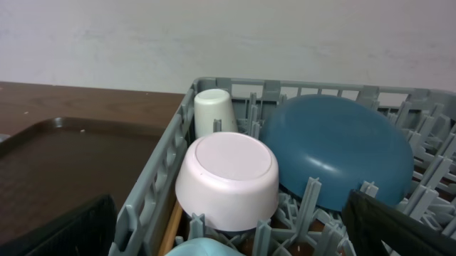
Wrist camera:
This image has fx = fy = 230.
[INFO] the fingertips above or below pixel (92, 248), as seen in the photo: Above
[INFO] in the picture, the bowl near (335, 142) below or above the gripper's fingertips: Above
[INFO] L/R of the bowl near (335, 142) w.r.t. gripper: Right
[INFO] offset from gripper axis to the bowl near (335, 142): Right 13 centimetres and down 6 centimetres
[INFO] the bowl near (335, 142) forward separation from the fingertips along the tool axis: 16 centimetres
